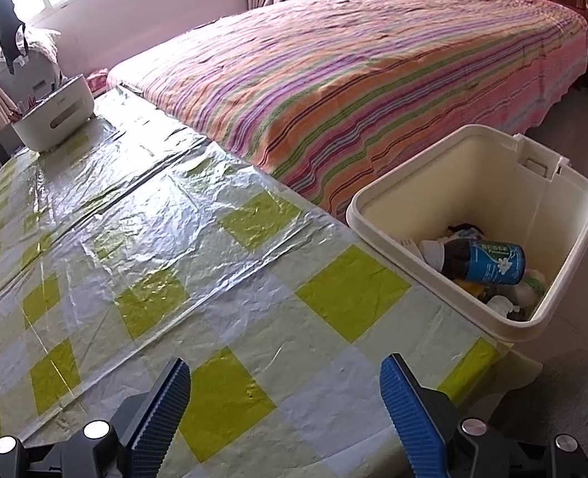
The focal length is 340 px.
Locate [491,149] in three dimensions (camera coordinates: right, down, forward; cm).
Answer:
(21.0, -9.9, 31.5)

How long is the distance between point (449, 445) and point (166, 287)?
0.234 m

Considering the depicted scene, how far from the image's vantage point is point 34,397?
0.657ft

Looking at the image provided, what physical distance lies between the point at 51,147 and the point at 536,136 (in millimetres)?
1617

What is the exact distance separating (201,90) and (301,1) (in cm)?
116.3

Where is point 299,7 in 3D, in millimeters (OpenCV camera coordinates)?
(26, -950, 1168)

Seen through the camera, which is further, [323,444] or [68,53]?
[68,53]

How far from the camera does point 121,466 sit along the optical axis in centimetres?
5.9

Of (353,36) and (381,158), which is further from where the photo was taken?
(353,36)

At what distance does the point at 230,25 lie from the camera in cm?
113.1

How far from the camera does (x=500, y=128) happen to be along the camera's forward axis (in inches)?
29.26

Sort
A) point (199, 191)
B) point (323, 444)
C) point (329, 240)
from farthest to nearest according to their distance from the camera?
point (199, 191), point (329, 240), point (323, 444)

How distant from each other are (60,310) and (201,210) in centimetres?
17.0

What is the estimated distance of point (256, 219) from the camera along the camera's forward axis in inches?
11.25

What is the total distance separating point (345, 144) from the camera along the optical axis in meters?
0.459

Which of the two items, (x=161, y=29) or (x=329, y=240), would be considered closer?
(x=329, y=240)

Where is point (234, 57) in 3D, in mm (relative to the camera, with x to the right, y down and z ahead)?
(-133, -420, 703)

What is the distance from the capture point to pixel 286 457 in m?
0.150

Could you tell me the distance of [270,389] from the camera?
180 mm

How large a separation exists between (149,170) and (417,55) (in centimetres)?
48.2

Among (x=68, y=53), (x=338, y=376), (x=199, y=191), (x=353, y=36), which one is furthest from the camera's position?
(x=68, y=53)

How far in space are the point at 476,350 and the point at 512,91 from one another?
859mm

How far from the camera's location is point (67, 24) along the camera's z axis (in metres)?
1.730
